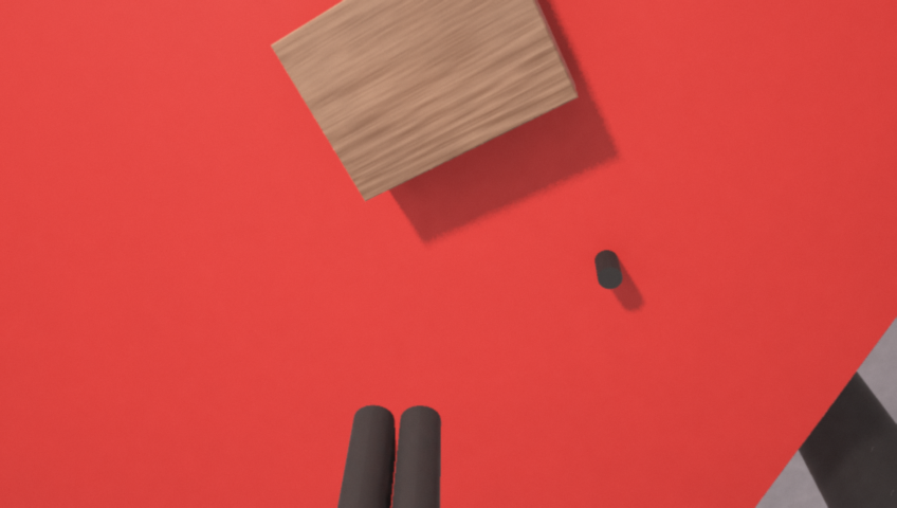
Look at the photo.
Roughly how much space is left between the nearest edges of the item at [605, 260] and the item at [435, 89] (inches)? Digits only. 4
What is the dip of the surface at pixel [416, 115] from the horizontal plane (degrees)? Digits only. 0
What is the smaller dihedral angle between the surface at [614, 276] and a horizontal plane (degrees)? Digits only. 1
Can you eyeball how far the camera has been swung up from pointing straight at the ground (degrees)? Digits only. 26
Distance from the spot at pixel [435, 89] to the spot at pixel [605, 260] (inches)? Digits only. 6
